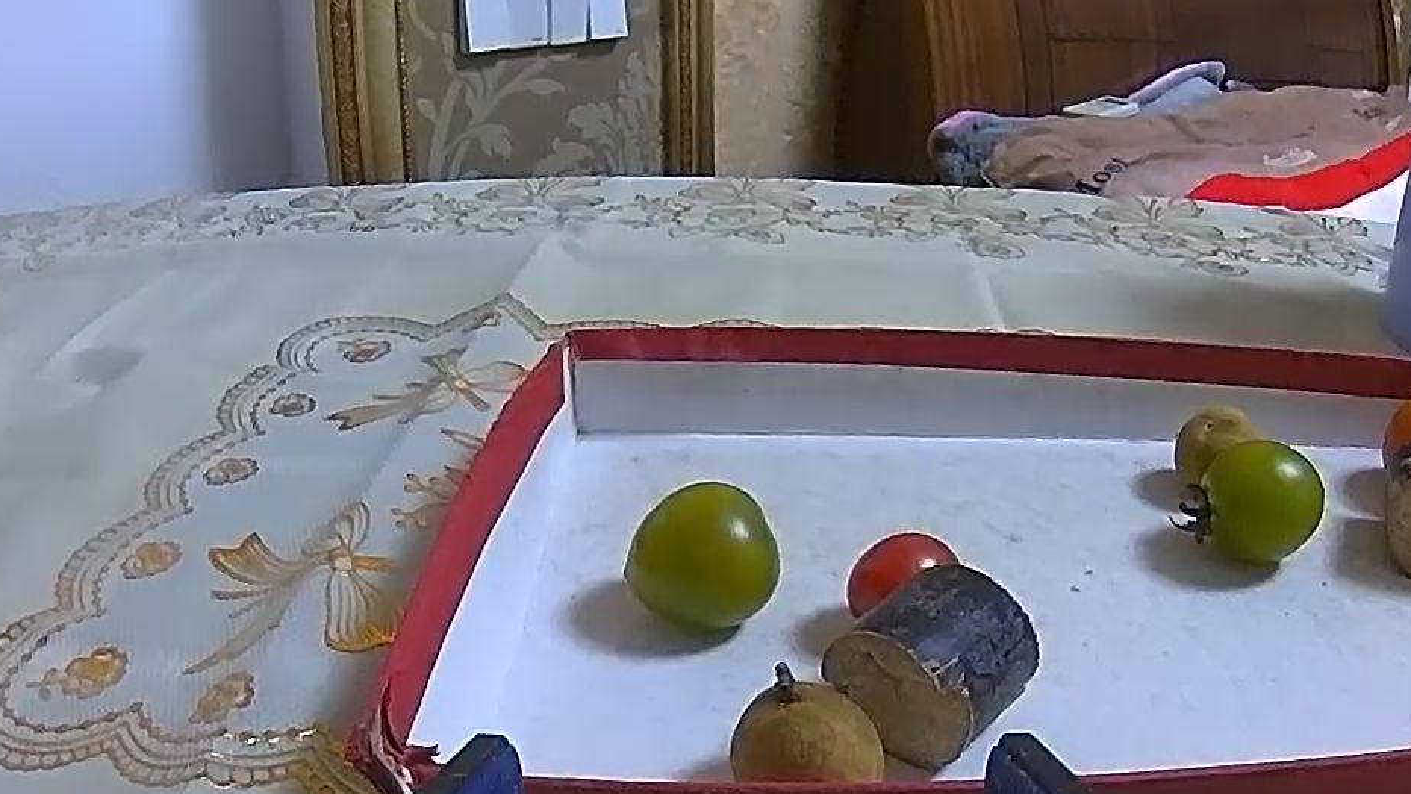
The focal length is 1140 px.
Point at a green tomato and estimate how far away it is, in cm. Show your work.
Position in the image: (703, 567)
Edge pixels: (674, 622), (740, 489)
Apparent size = √((740 − 674)² + (622 − 489)²) = 148 px
Physical size ≈ 3.5 cm
Depth = focal length × physical size ÷ apparent size = 1140 × 3.5 ÷ 148 = 27.0 cm
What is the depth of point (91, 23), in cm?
77.2
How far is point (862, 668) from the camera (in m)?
0.222
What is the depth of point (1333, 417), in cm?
35.9
